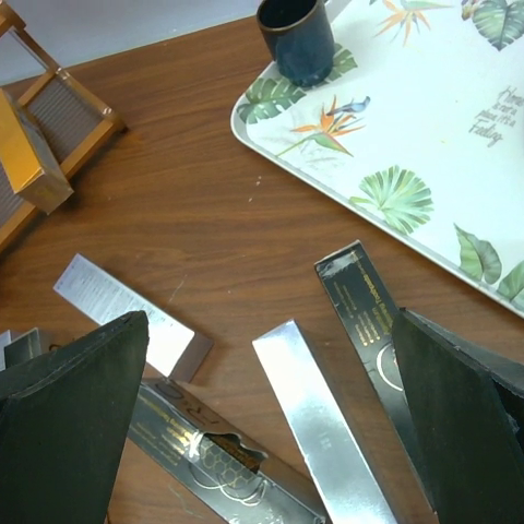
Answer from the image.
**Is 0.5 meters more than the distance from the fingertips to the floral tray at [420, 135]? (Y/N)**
Y

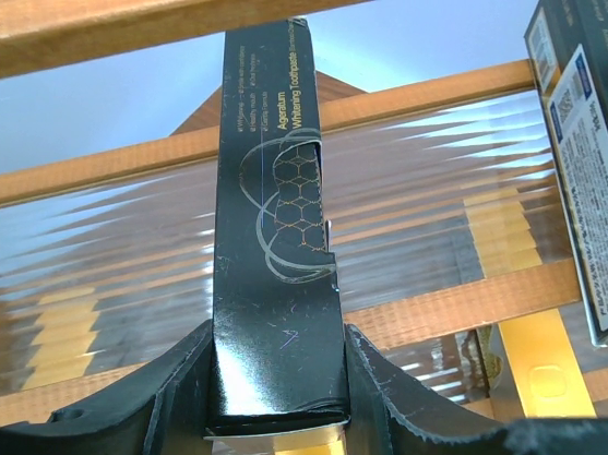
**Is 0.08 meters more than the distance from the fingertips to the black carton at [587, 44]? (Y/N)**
N

